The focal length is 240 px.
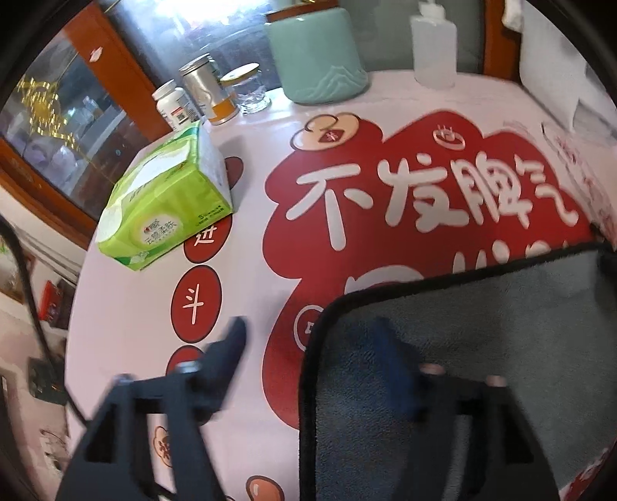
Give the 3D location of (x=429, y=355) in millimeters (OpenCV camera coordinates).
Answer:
(67, 52, 110)

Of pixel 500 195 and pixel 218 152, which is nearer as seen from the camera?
pixel 500 195

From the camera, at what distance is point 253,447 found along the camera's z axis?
0.12 meters

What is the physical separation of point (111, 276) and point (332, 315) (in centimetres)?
28.5

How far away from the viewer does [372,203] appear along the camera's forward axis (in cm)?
17.1

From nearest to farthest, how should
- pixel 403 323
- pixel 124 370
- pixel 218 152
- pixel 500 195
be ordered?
pixel 403 323
pixel 500 195
pixel 124 370
pixel 218 152

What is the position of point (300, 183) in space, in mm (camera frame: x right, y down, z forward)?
(-5, -67, 198)

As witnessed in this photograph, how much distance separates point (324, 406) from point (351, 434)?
0.89 inches

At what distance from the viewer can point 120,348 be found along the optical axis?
0.18 meters

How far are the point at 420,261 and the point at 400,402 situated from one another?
0.324ft

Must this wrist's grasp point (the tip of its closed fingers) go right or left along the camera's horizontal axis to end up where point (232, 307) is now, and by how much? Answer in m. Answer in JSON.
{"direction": "left", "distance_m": 0.054}

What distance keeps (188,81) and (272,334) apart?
1.119 ft

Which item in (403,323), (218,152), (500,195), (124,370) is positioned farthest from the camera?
(218,152)

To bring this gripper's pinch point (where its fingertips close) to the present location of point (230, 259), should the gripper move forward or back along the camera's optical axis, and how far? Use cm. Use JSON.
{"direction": "forward", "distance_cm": 5.3}

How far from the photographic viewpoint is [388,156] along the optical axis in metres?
0.19

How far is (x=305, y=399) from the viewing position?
0.12 meters

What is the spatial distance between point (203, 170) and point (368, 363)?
0.562ft

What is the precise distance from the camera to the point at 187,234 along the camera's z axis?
0.20m

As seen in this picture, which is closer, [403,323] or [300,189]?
[403,323]

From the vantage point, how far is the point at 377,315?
0.13 meters

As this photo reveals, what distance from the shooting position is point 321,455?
0.10 metres

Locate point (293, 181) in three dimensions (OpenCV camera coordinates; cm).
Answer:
(-1.2, -7.1, 20.2)

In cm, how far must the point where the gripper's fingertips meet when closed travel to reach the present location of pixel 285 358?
3.2

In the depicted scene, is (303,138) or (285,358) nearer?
(285,358)

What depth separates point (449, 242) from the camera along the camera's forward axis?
143 mm

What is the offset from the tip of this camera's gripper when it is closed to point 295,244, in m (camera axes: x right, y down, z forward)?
(-0.008, -0.047, 0.043)

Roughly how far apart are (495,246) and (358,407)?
14.1cm
